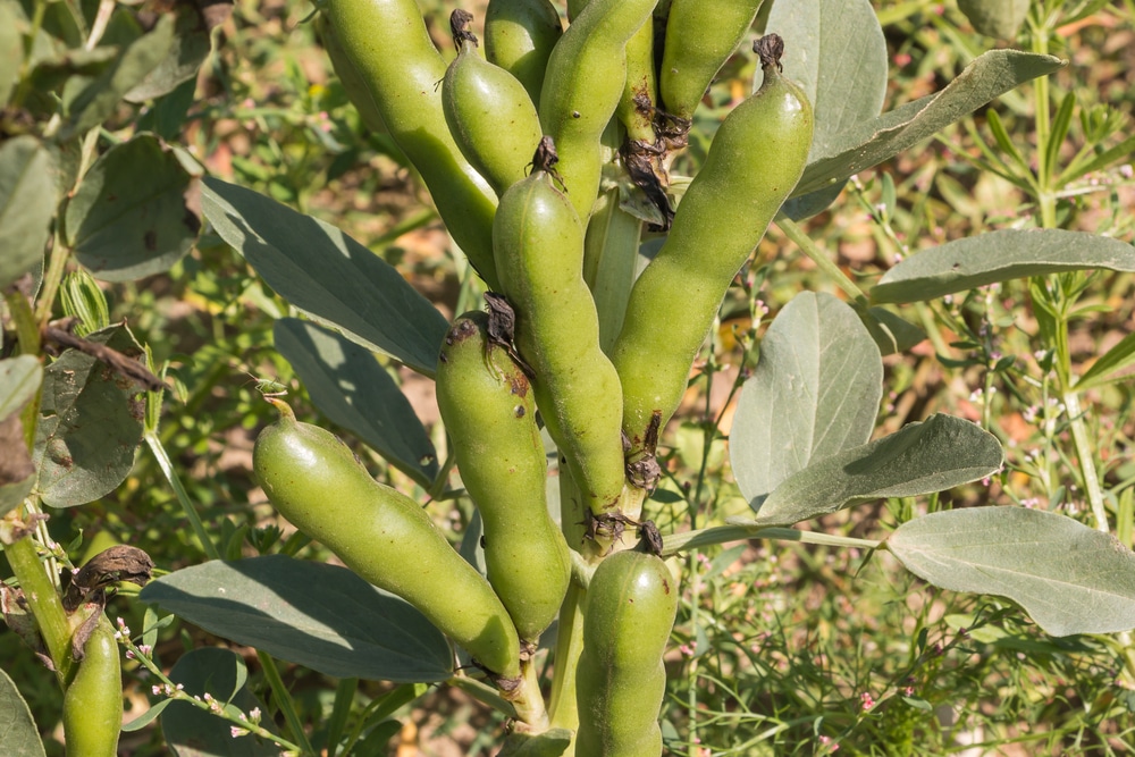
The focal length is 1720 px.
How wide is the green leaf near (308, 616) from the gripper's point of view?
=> 1.0 in.
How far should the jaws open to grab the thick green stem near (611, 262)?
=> 0.5 in.
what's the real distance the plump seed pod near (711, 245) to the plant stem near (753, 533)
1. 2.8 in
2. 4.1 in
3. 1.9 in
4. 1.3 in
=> 1. 2.8 in
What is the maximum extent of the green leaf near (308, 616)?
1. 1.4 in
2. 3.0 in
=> 2. 3.0 in
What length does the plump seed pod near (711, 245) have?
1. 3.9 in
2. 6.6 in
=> 1. 3.9 in
